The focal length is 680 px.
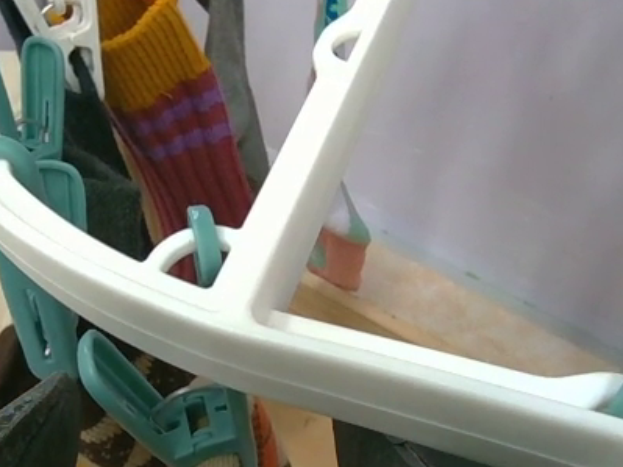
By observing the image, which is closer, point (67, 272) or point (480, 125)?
point (67, 272)

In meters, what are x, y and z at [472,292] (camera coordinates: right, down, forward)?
(0.149, 0.057, 0.657)

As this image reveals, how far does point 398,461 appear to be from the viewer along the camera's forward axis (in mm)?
98

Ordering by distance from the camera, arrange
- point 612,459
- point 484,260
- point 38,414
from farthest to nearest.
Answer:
1. point 484,260
2. point 38,414
3. point 612,459

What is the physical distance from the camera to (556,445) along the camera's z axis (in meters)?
0.090

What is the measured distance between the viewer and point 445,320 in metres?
0.630

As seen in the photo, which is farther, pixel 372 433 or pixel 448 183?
pixel 448 183

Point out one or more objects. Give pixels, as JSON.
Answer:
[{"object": "teal clip", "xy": [181, 417]}]

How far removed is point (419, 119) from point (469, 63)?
73 millimetres

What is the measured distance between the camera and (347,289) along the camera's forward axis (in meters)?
0.584

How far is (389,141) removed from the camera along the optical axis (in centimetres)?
64.5

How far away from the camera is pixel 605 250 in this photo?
58.2 cm

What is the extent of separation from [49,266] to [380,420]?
0.057m

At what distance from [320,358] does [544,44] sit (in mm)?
469

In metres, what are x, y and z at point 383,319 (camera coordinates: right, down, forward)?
(0.058, 0.072, 0.568)

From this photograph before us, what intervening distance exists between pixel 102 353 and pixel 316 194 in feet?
0.182

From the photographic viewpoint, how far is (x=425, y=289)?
0.654 meters

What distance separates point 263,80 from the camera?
2.239ft
